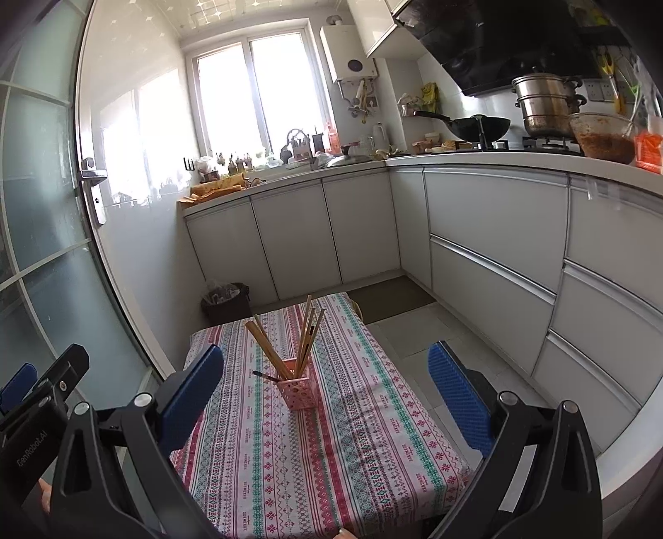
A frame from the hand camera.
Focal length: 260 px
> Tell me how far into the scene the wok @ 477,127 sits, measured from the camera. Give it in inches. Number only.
31.0
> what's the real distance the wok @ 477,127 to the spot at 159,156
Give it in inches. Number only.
58.5
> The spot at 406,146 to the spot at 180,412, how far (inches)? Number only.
73.3
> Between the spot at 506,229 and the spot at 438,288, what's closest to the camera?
spot at 506,229
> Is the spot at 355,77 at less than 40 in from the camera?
no
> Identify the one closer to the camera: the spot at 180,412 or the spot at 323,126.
spot at 180,412
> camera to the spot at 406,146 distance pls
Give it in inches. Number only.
61.4
